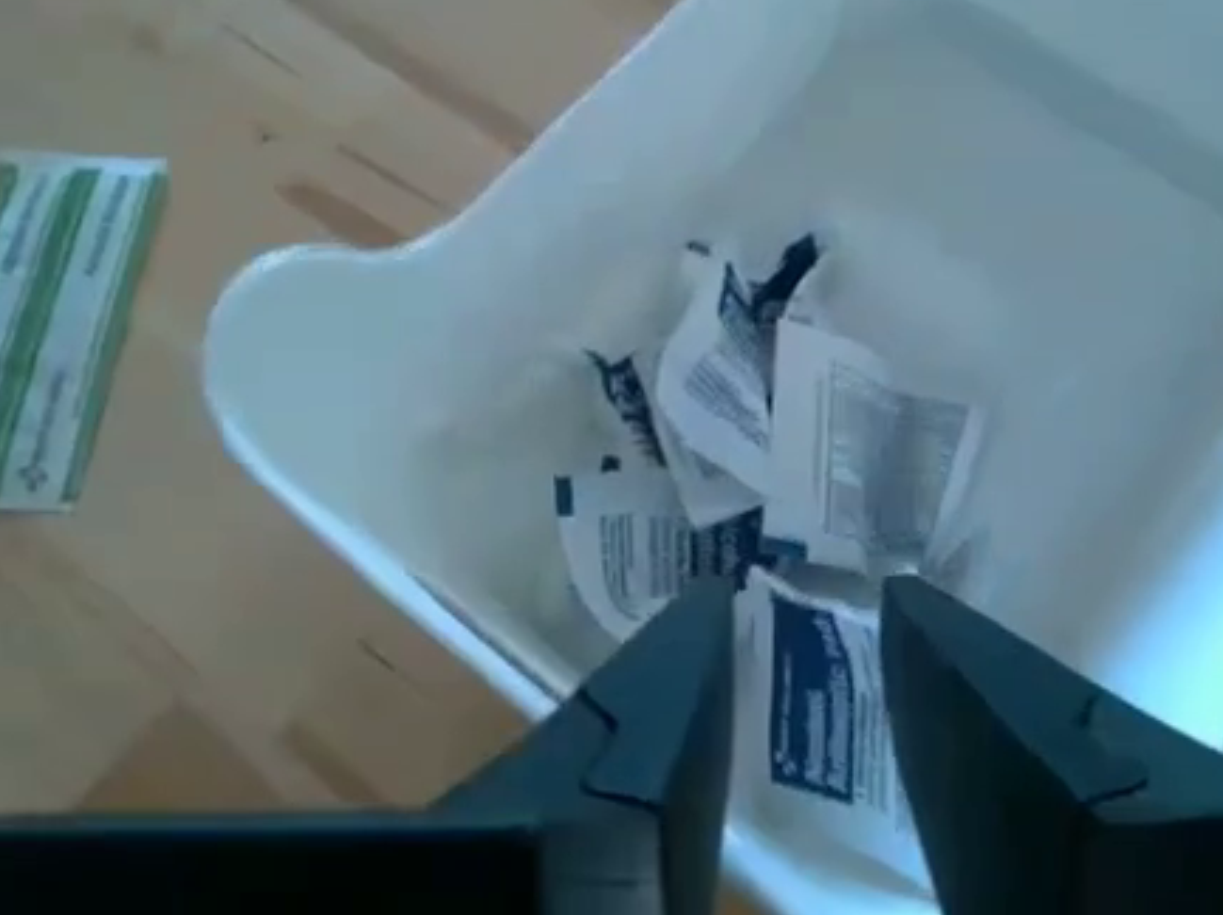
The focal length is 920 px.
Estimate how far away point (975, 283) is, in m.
0.208
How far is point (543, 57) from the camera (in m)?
0.236
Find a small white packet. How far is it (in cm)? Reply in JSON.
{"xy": [636, 549], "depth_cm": 18.2}
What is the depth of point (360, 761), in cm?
17.9
